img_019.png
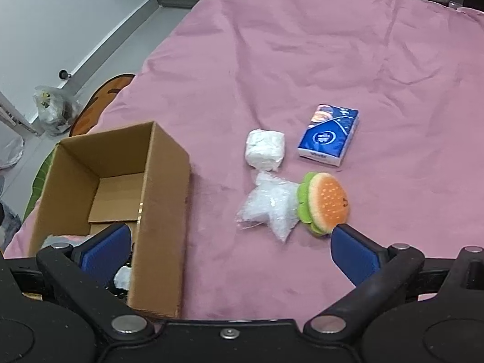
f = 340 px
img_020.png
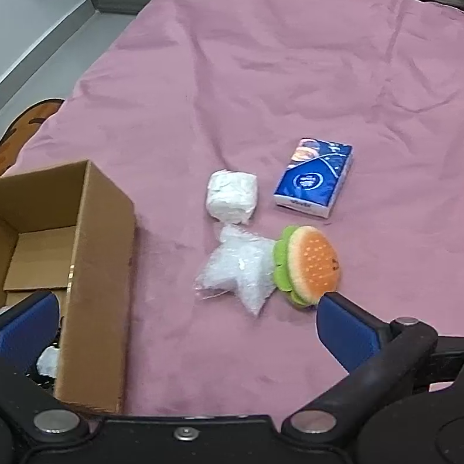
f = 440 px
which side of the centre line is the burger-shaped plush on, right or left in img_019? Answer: right
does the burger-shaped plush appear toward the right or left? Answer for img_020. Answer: right
